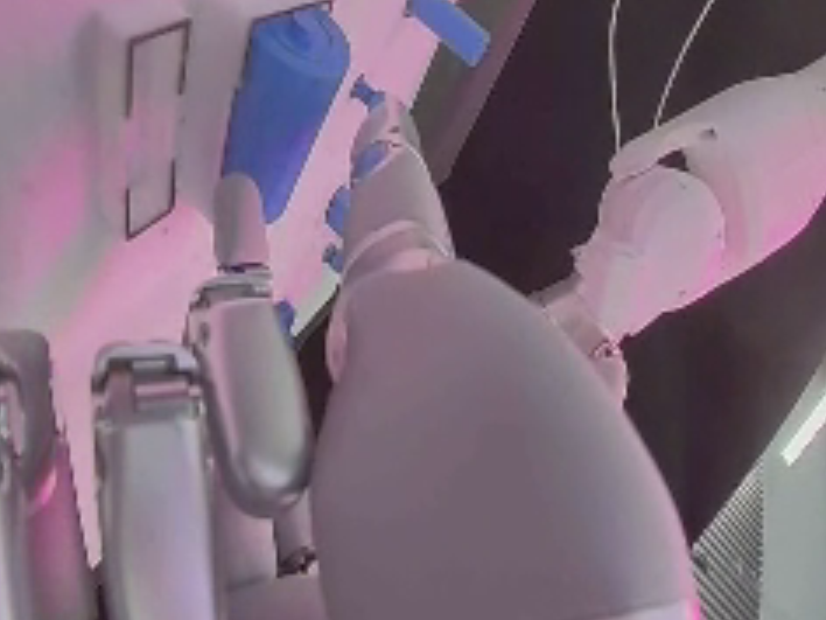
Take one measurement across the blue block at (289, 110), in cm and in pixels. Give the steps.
Real size ≈ 2.5 cm
Edge pixels: (239, 88), (319, 123)
Size in the image = √((319 - 239)² + (123 - 88)²) = 87 px
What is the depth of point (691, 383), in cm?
87.1
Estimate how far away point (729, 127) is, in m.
0.27
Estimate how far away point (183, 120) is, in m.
0.12
